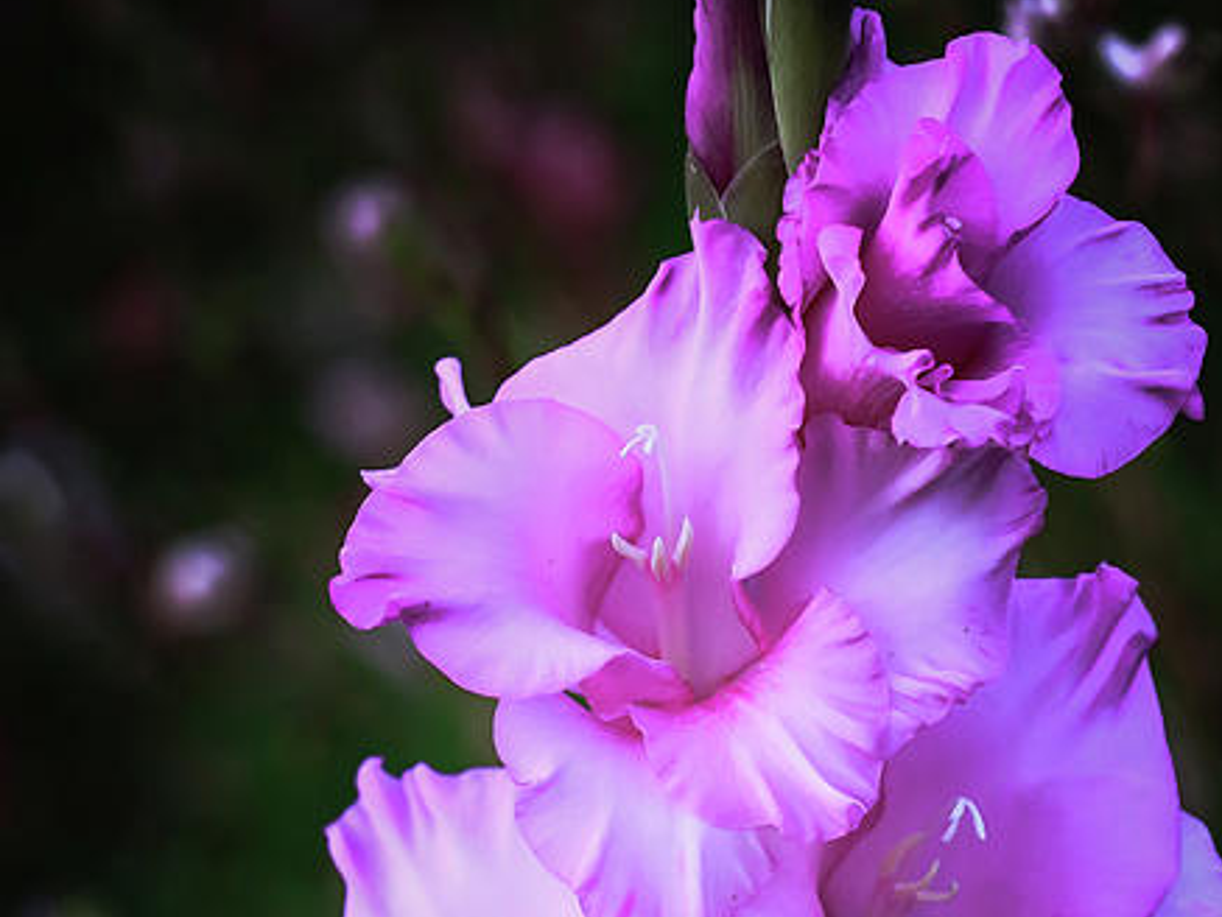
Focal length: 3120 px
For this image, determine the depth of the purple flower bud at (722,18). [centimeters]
43.3 cm
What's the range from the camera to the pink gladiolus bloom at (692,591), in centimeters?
44.2 cm
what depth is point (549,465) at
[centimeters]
42.6 cm
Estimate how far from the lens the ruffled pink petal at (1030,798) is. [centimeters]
44.3 cm
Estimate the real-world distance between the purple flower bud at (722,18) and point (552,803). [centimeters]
11.4 cm
